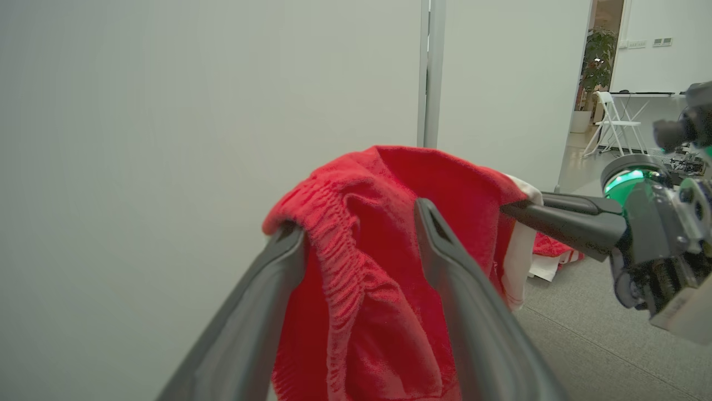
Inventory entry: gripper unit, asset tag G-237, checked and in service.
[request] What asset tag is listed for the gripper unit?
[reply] G-237
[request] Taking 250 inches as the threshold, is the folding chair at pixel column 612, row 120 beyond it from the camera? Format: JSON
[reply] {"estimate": false}
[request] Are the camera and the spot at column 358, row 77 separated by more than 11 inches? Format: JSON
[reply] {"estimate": true}
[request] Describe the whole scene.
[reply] A red cloth item with some white trim is held up in front of plain pale panels, with two dark gripper fingers in the foreground and a second robot arm with a glowing green ring on the right. Behind that arm, more red material lies low down near a grey floor. Further back there are a white chair, a table and a potted plant.
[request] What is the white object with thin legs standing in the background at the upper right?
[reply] A white folding chair
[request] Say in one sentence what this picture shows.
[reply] Dark gripper fingers reach toward a piece of red fabric with a gathered edge, while another robot arm holds it from the right.
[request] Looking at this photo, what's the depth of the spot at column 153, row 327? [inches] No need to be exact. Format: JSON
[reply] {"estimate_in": 19}
